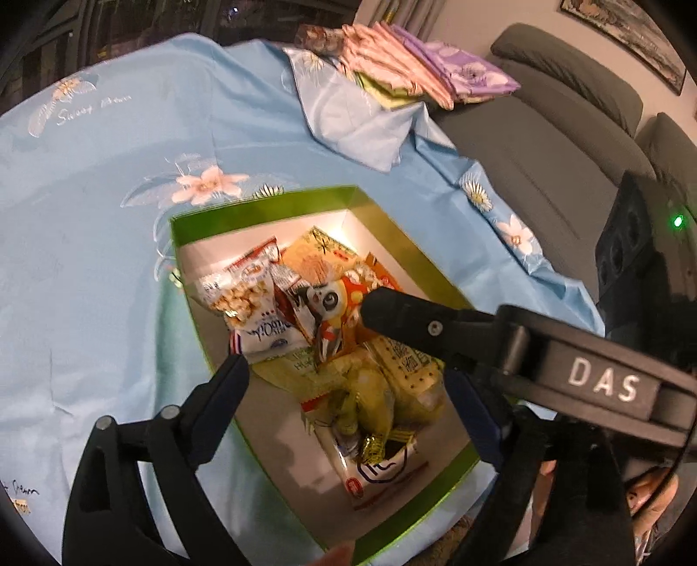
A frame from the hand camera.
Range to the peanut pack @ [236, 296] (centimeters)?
17.5 cm
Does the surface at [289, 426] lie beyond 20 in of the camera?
Nope
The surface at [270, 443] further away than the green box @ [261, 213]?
Nope
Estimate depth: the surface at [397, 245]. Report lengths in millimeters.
263 mm
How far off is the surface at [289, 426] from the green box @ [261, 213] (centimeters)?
18.7 cm
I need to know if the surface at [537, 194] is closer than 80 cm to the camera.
Yep
